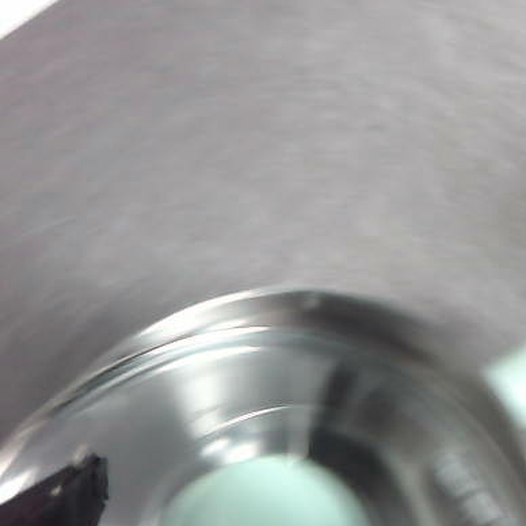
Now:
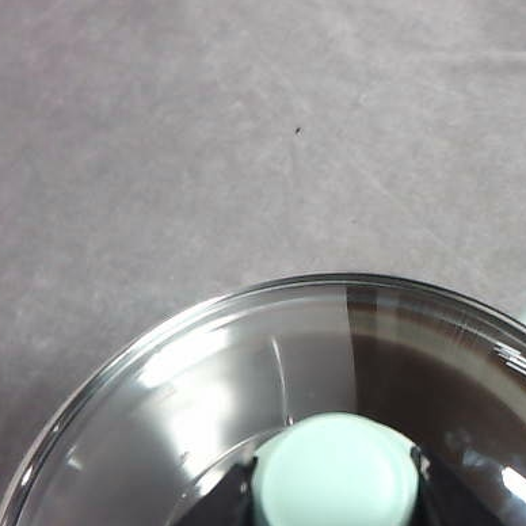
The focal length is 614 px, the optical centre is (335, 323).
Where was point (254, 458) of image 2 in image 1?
moved
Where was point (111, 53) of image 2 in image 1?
[220, 22]
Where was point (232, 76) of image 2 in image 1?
[326, 65]
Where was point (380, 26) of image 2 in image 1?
[477, 39]
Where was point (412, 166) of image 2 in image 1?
[475, 183]
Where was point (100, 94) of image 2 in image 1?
[203, 60]
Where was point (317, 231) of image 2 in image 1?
[372, 227]
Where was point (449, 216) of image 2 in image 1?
[498, 238]
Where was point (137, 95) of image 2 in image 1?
[236, 67]
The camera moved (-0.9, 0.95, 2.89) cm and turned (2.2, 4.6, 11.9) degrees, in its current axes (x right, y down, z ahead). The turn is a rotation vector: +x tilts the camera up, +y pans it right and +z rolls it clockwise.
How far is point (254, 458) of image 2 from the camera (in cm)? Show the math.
In image 1: it moved, so can't triangulate
Depth by eye ~ 11.5 cm
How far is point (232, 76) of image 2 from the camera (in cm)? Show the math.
In image 1: (326, 65)
Lens distortion: small
With the camera's turn undone = (326, 65) rotated by (-2.2, -4.6, -11.9) degrees = (227, 103)
Shift in y = 103 - 76 = 27 px
Pixels from centre = 103 - 323 = -220 px
Depth = (focal length * move down - pixels from centre * move ahead) / shift = (614 * 0.95 - (-220) * 2.89) / 27 = (583.3 - (-635.8)) / 27 = 1219.1 / 27 = 45.2 cm
